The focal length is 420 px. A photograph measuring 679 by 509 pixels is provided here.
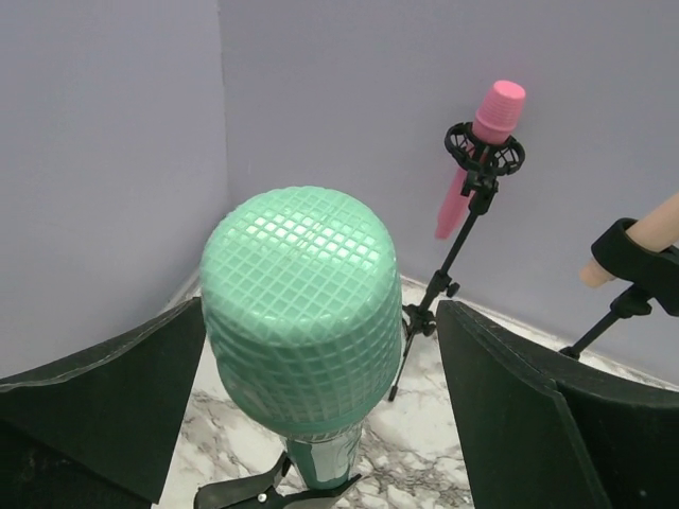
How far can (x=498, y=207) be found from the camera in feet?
1.95

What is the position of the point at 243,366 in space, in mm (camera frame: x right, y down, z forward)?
(-18, 19, 74)

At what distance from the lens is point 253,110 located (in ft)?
2.05

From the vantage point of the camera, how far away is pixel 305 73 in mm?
556

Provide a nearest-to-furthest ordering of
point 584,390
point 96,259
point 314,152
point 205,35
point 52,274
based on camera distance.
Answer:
point 584,390, point 52,274, point 96,259, point 205,35, point 314,152

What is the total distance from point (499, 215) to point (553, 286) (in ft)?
0.52

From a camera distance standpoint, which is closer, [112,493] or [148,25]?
[112,493]

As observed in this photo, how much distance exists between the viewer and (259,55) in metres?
0.56

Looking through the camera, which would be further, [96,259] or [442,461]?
[442,461]

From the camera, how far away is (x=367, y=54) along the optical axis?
1.677ft

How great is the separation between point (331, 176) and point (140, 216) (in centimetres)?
28.4

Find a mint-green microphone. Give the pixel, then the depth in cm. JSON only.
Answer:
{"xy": [302, 308], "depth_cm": 6.8}

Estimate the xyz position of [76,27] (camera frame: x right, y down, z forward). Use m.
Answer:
(-0.229, -0.201, 0.355)

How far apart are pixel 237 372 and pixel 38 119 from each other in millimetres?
391

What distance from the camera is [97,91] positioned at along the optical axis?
0.40 metres

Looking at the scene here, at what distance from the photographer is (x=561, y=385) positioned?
0.07 m

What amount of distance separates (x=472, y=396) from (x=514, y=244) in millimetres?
563

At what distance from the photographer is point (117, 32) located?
1.299 ft
